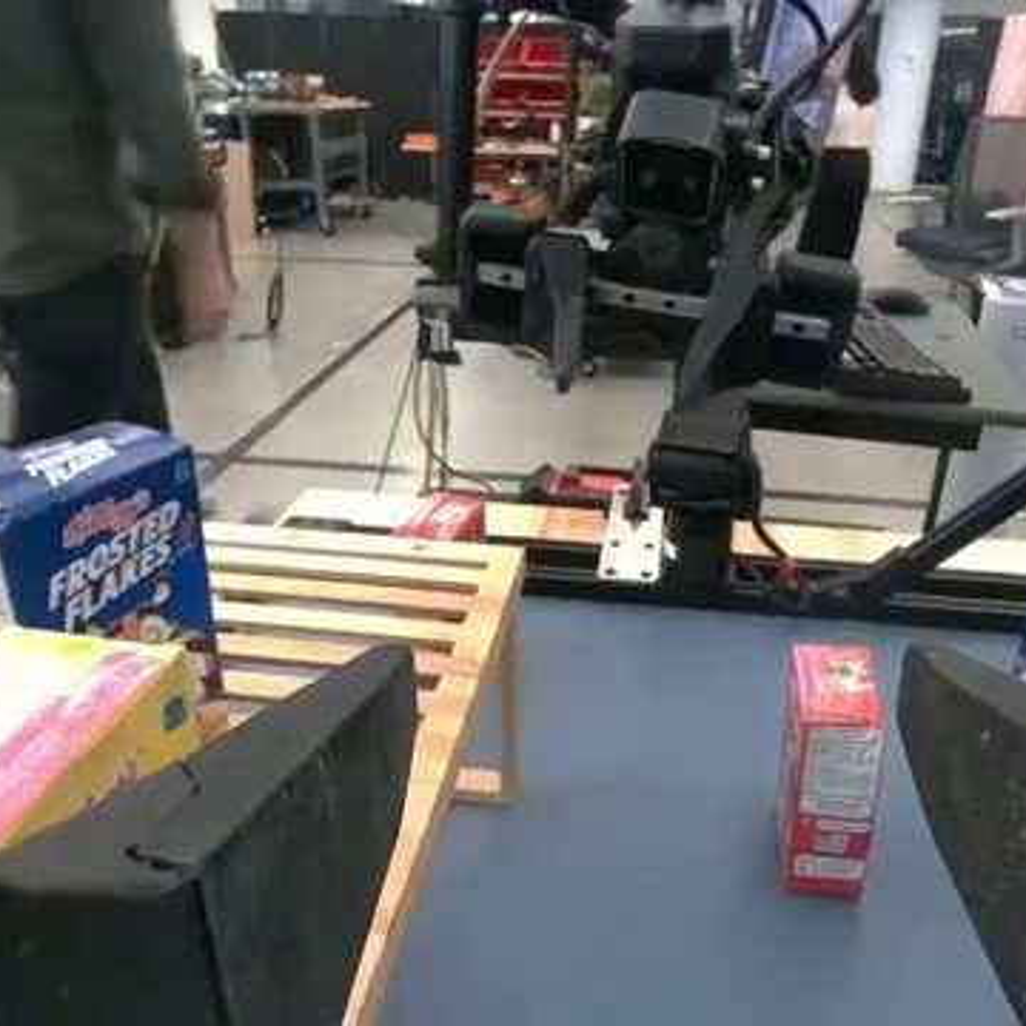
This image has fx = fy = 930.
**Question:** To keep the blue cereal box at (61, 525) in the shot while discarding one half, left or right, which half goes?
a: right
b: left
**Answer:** a: right

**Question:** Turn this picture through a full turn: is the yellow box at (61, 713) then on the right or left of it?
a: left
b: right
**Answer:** a: left

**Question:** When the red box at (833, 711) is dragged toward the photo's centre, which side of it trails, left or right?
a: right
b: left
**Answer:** a: right

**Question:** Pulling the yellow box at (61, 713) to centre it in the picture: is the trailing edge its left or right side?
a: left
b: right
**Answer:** a: left

